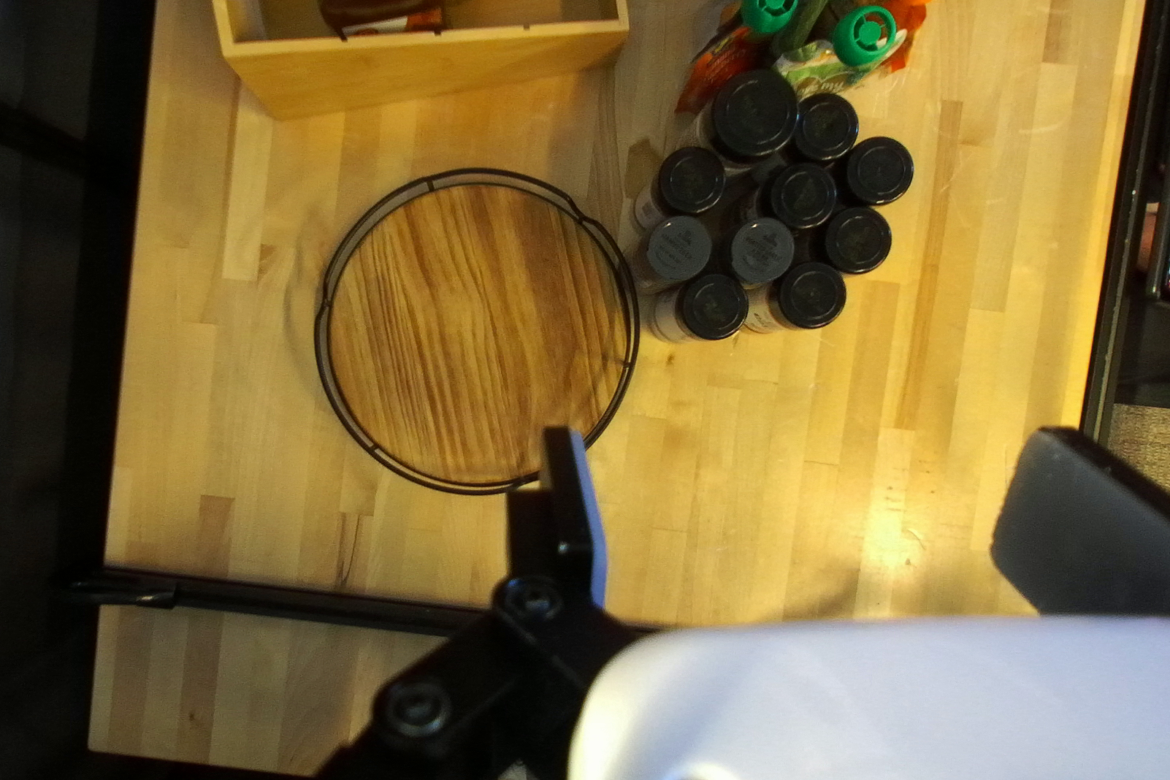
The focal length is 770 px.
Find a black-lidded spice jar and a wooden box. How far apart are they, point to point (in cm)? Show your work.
Black-lidded spice jar: pixel (682, 192), depth ~ 49.6 cm
Wooden box: pixel (521, 36), depth ~ 51.6 cm
Gap in the image plane ~ 15.1 cm
Depth gap = 51.6 - 49.6 = 2.0 cm
Total distance = sqrt(gap in the image plane**2 + depth gap**2) = sqrt(15.1**2 + 2.0**2) = 15.2 cm
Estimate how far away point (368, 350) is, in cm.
58.9
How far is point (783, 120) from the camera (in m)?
0.477
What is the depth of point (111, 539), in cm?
62.5
